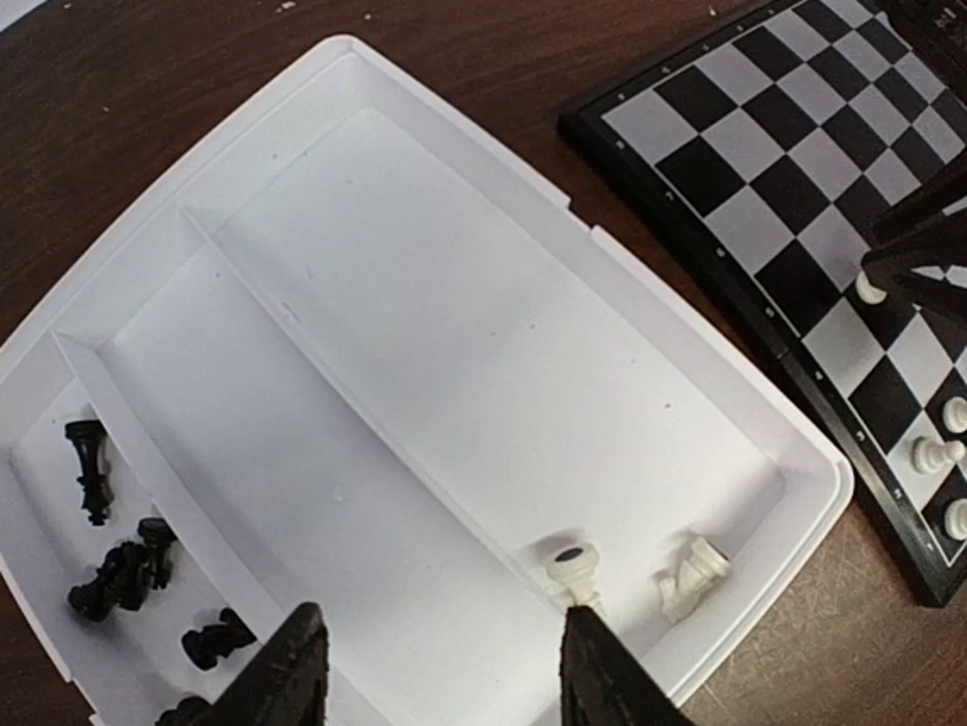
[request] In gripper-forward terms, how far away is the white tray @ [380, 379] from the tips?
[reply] About 134 millimetres.
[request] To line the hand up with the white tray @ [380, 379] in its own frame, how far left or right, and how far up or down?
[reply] Move 26 millimetres left and 21 millimetres down.
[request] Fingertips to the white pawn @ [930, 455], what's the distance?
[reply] 218 millimetres from the fingertips.
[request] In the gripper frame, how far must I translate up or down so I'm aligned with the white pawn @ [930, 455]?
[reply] It's 30 millimetres down.
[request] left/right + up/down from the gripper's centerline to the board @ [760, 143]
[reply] About 146 millimetres right and 75 millimetres up.
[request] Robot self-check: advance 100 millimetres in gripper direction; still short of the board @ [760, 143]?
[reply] yes
